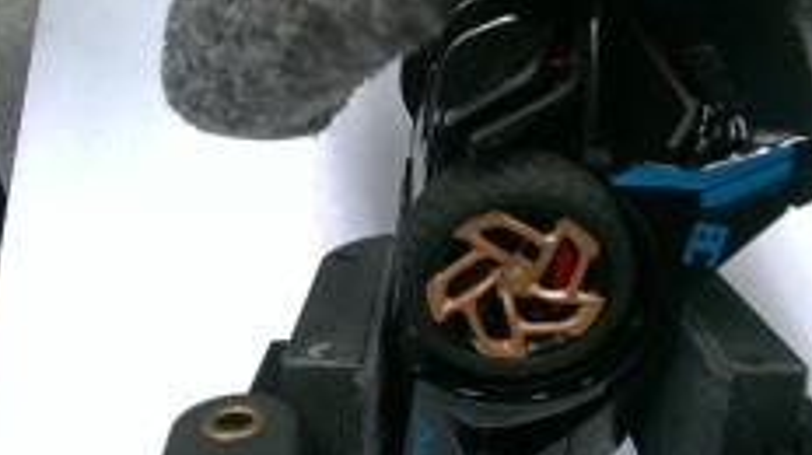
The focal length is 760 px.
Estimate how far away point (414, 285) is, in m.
0.073
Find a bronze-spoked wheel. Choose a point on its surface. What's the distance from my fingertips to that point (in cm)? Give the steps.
Where the fingertips would meet: pixel (493, 285), depth ≈ 11.2 cm
Bronze-spoked wheel: pixel (512, 236), depth ≈ 7.1 cm
Ahead = object depth - fingertip depth = 7.1 - 11.2 = -4.1 cm
Right of the fingertips ≈ -0.1 cm
Down from the fingertips ≈ -0.7 cm
Total distance = √(ahead² + right² + down²) = √((-4.1)² + (-0.1)² + (-0.7)²) = 4.2 cm
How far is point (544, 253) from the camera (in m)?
0.070
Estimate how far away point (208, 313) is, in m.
0.214
